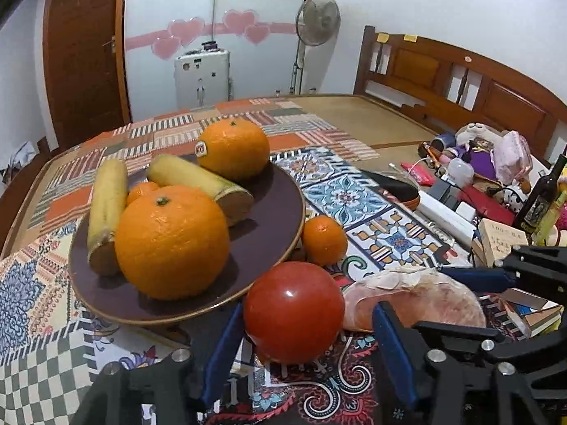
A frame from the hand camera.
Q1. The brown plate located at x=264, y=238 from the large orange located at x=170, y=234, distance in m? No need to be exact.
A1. about 0.07 m

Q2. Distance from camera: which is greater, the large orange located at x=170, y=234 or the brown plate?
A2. the brown plate

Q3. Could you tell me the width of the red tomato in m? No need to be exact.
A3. about 0.05 m

